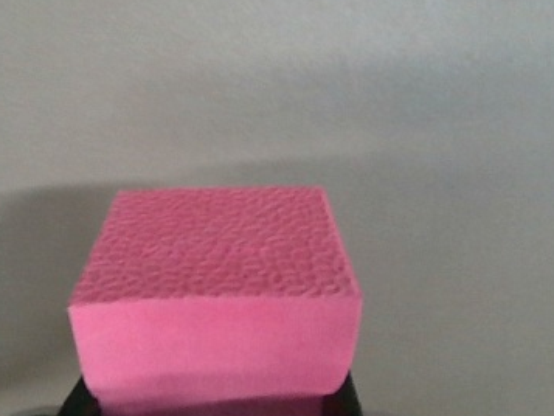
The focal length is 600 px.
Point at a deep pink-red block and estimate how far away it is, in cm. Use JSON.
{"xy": [216, 298], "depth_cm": 11.9}
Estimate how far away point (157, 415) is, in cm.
13.1
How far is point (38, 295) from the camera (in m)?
0.239
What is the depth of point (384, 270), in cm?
28.9
